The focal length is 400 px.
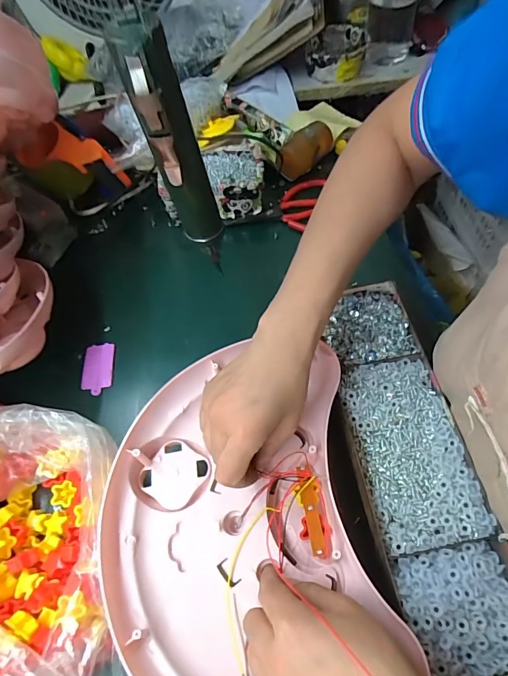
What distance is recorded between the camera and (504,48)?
0.241 meters

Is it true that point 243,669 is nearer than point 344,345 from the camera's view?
Yes

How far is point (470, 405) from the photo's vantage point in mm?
272

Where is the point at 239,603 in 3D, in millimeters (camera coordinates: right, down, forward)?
(-12, 215, 299)

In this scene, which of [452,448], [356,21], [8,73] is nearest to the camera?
[452,448]

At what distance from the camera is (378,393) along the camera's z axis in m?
0.388

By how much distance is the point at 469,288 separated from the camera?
3.518ft

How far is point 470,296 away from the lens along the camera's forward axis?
3.593 feet

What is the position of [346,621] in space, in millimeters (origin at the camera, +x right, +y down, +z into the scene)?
(61, 187, 237)

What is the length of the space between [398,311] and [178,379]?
246 millimetres

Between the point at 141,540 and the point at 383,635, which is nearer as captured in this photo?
the point at 383,635

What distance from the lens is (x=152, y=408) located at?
0.389 meters

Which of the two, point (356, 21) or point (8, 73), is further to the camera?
point (356, 21)

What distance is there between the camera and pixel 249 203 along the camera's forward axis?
61.0 centimetres

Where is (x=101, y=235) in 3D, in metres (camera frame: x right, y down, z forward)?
(-0.225, -0.147, 0.648)

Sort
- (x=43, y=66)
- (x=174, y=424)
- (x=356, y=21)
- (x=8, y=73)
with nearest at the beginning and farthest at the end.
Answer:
(x=174, y=424), (x=8, y=73), (x=43, y=66), (x=356, y=21)

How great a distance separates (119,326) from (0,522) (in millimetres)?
333

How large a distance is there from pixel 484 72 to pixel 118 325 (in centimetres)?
54.4

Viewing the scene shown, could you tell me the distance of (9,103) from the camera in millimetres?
483

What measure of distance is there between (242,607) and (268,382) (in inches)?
7.13

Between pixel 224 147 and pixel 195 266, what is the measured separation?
0.591ft

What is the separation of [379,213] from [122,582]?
1.225 feet

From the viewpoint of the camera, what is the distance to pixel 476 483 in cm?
32.3
